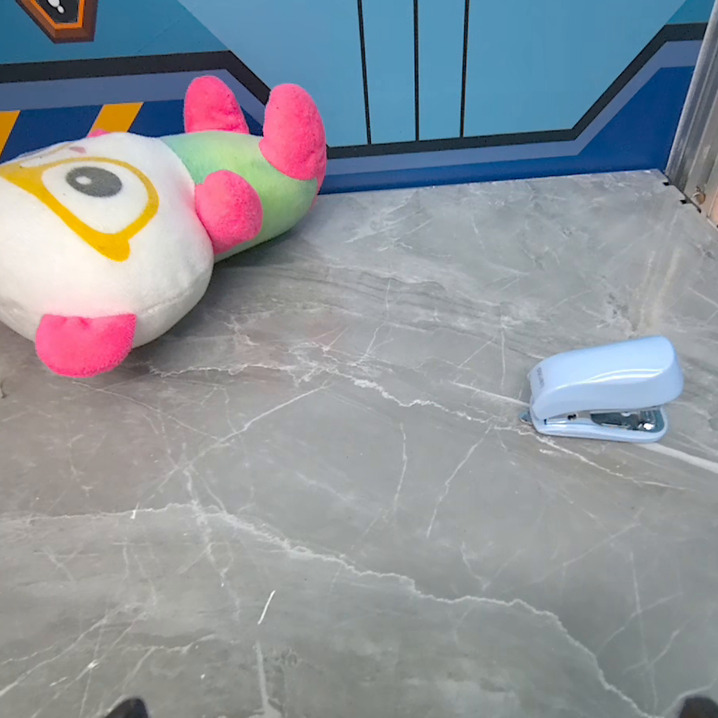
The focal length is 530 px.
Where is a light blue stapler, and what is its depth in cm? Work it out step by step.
Position in the image: (601, 390)
Endpoints: (531, 389), (683, 389)
Size in the image = 683 - 531 = 152 px
Physical size ≈ 5.9 cm
Depth = focal length × physical size / size in the image = 530 × 5.9 / 152 = 20.6 cm
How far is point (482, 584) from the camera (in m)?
0.190
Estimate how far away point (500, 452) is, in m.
0.229
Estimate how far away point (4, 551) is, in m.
0.202
